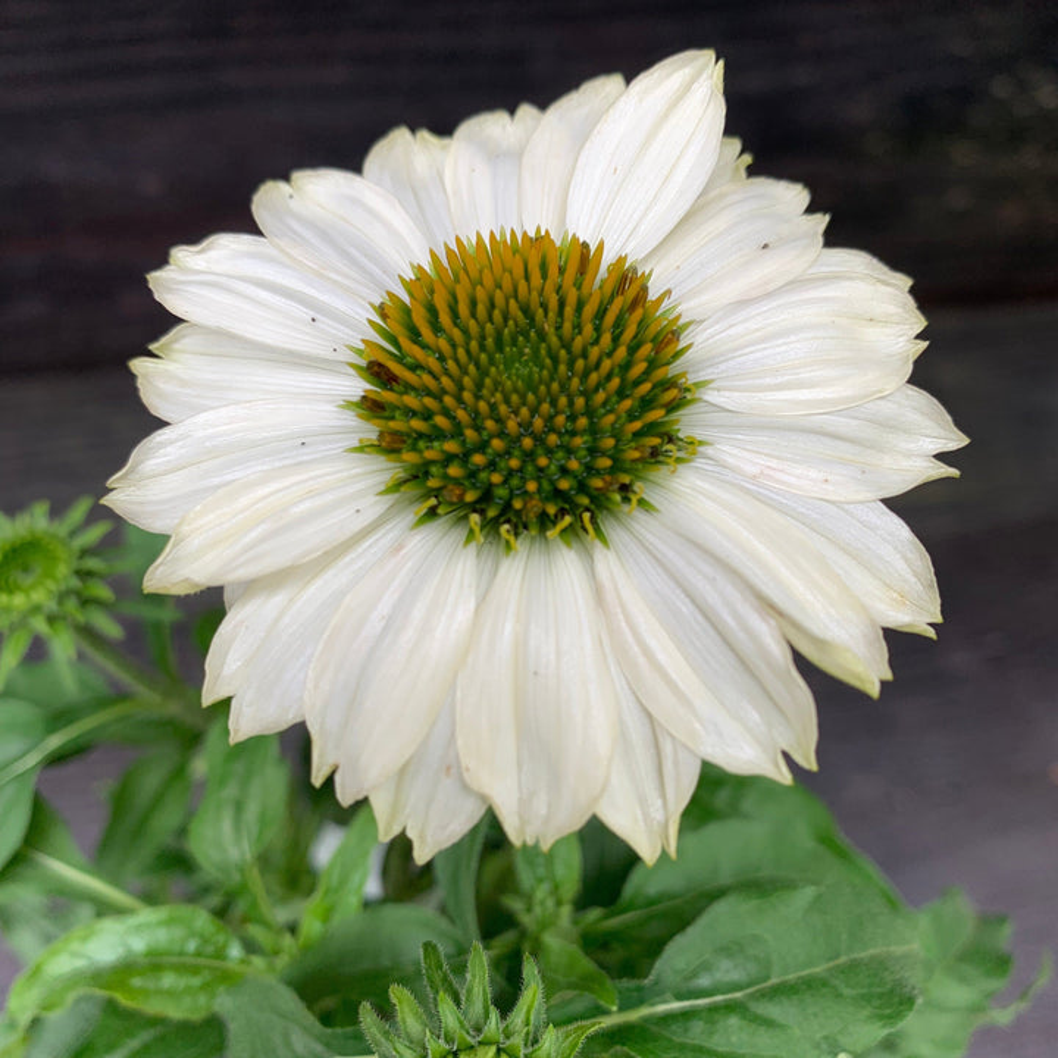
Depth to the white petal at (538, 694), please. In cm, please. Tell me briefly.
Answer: Along the camera's viewing axis, the white petal at (538, 694) is 16.3 cm out.
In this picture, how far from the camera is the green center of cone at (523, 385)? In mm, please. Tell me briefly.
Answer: The green center of cone at (523, 385) sits 187 mm from the camera.
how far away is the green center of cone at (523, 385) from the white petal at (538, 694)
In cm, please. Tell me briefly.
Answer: The white petal at (538, 694) and the green center of cone at (523, 385) are 4.2 cm apart.
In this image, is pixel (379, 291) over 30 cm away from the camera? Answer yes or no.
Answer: No.
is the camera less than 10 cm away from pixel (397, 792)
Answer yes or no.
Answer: No.
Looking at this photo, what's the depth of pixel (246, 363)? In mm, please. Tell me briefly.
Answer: The z-distance from the camera to pixel (246, 363) is 183 mm.
